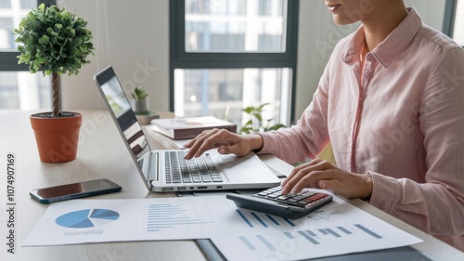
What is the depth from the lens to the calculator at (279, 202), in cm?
80.3
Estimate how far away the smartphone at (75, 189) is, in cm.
91.3
